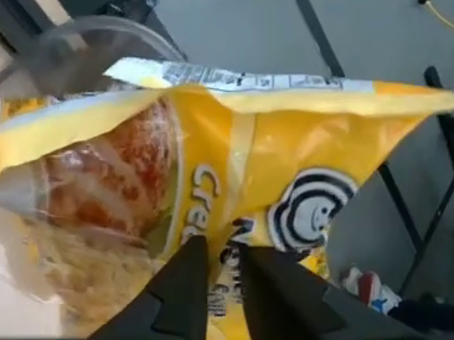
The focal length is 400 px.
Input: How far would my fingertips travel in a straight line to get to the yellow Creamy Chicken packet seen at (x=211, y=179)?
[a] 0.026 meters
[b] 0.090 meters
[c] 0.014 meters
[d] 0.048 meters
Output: [a]
